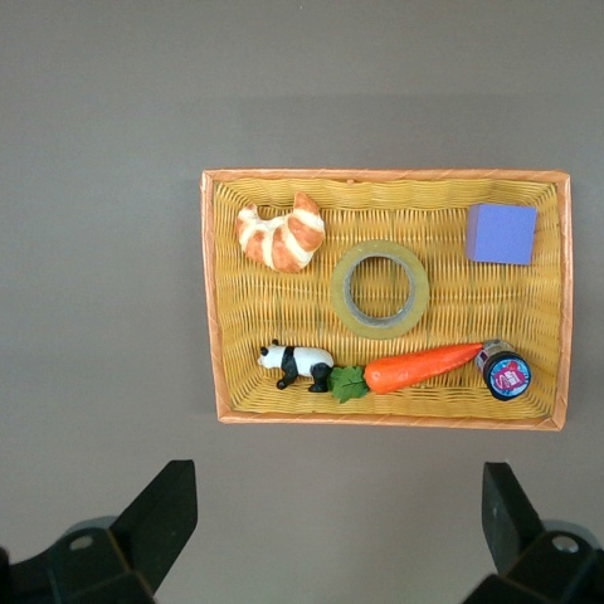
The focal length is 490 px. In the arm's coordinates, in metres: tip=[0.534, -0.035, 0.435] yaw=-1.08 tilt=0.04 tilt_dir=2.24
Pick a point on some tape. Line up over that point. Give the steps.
Tape: pixel (375, 327)
Where the gripper would land: (376, 328)
Gap right in the image ≈ -0.001 m
Gap up in the image ≈ 0.000 m
Image right, in the arm's axes = (cos(yaw), sin(yaw)) = (cos(-1.08), sin(-1.08)) = (0.471, -0.882)
Image up, in the arm's axes = (-sin(yaw), cos(yaw)) = (0.882, 0.471)
Move = gap right × image right + gap up × image up = -0.001 × (0.471, -0.882) + 0.000 × (0.882, 0.471) = (0.000, 0.001) m
Goal = tip + move = (0.534, -0.035) + (0.000, 0.001) = (0.534, -0.034) m
Distance to move = √(0.000² + 0.001²) = 0.001 m
Already lined up (within 0.02 m)? 0.001 < 0.02, so yes
